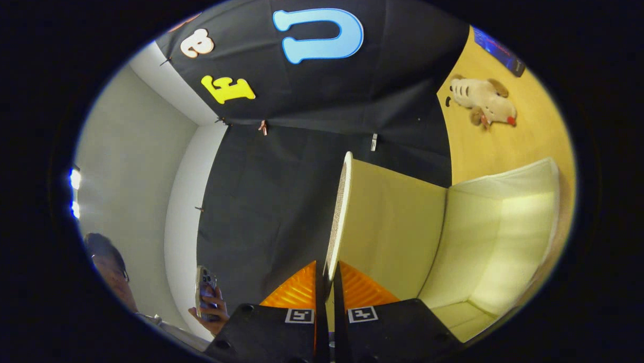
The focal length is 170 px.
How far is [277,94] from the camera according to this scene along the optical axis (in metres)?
0.84

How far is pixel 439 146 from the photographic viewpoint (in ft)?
2.42

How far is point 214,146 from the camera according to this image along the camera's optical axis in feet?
4.75

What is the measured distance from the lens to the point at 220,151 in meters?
1.23

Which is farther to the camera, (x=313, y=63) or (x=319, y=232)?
(x=319, y=232)

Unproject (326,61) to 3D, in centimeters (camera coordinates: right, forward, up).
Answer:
(1.4, 54.5, 56.3)

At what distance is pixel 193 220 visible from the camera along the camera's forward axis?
1.27 m

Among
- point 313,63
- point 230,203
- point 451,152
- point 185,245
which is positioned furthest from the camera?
point 185,245

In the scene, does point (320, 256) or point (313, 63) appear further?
point (320, 256)

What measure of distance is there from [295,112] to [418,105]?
0.71 metres

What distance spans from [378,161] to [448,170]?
0.39 meters

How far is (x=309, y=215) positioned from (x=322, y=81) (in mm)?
765

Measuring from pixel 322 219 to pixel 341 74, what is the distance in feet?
2.62

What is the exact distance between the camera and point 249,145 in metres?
1.15

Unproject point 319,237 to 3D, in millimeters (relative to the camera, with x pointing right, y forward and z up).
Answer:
(-12, 835, -322)

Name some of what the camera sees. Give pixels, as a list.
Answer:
- storage box [492, 232]
- wooden tabletop [534, 136]
- plush toy [484, 101]
- phone [205, 289]

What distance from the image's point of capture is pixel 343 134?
38.06 inches

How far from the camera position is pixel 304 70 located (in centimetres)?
62.0
